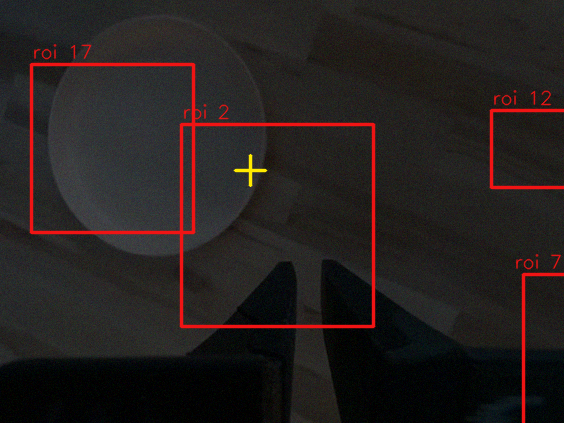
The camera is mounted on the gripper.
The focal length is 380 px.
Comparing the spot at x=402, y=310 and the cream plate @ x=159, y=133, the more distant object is the cream plate @ x=159, y=133.
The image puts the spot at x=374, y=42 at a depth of 11 in.
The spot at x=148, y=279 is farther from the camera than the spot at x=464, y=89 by 2 in.
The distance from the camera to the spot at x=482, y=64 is 11 in.
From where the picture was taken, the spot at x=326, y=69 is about 11 in away.
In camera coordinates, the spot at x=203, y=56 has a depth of 12 in.
